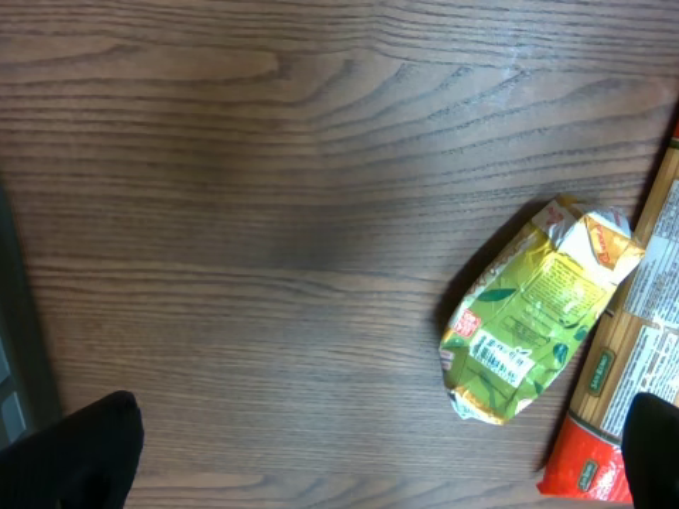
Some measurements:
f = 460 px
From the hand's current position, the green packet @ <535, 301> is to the right.
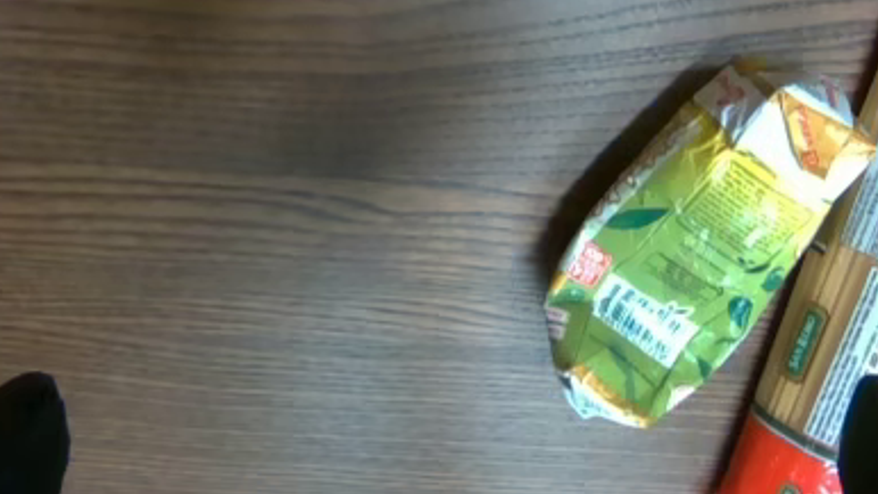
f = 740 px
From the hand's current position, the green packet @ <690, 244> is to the right.
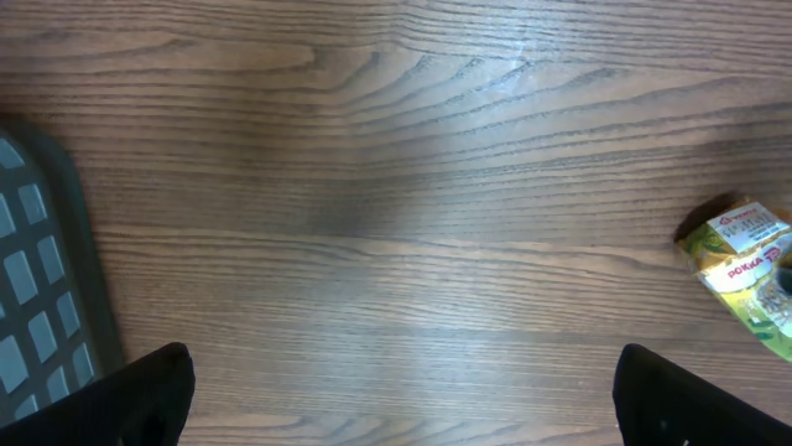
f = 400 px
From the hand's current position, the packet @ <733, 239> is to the right.
